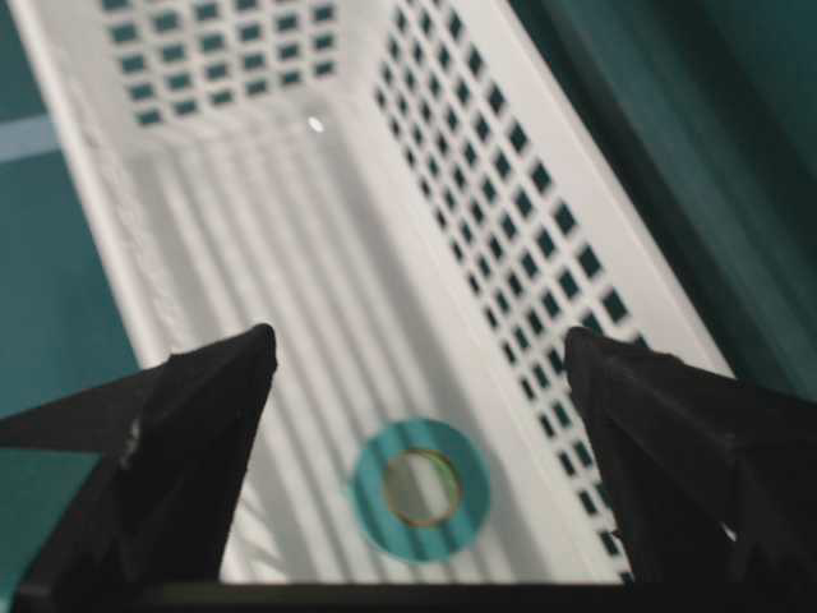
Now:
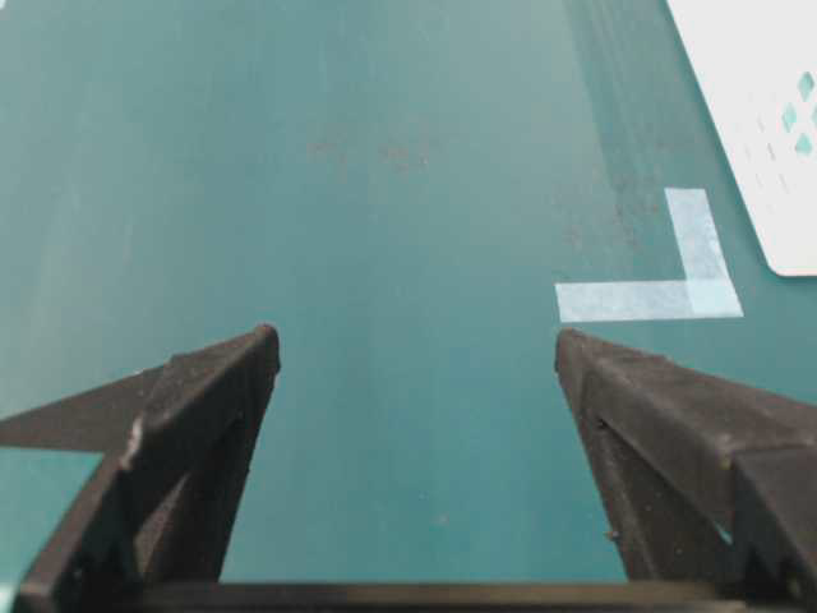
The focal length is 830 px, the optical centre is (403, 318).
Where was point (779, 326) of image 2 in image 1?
out of view
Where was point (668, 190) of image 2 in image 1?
out of view
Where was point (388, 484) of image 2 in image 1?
out of view
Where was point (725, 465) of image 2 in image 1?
on the gripper
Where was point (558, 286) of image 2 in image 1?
out of view
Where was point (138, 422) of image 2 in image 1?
on the gripper
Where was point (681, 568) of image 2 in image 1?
on the gripper
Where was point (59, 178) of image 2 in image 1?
out of view
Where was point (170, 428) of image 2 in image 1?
on the gripper
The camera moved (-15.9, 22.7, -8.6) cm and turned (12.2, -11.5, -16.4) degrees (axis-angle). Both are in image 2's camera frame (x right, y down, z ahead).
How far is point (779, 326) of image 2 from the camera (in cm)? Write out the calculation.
In image 1: out of view, so can't triangulate
Depth ≈ 32.6 cm
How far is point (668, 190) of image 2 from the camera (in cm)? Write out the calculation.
In image 1: out of view, so can't triangulate
Depth ≈ 35.9 cm
